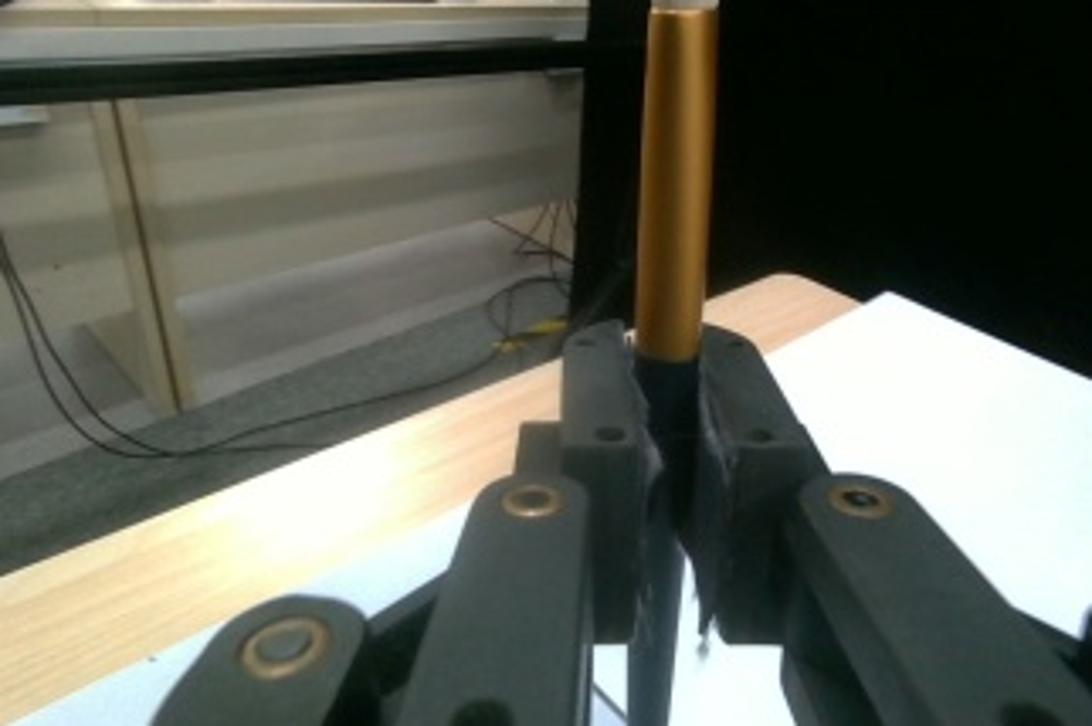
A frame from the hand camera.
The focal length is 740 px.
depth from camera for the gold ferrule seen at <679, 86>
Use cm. 8.4 centimetres.
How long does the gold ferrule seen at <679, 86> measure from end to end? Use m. 0.041 metres.
